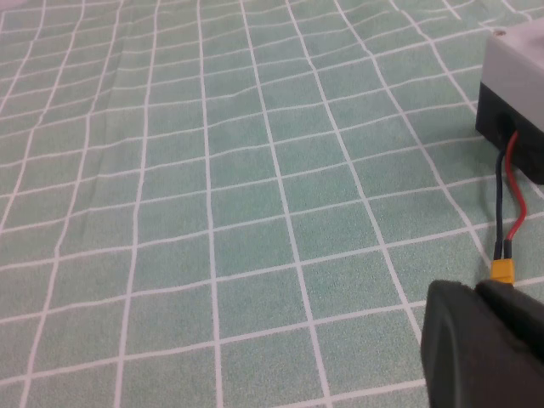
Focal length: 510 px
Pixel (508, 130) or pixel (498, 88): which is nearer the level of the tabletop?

pixel (508, 130)

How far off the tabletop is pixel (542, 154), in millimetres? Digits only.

19

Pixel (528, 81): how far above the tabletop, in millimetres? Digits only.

55

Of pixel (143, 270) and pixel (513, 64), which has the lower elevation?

pixel (143, 270)

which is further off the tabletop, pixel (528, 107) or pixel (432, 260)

pixel (528, 107)

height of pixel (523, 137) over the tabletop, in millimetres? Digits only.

21

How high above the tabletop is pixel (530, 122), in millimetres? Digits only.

33

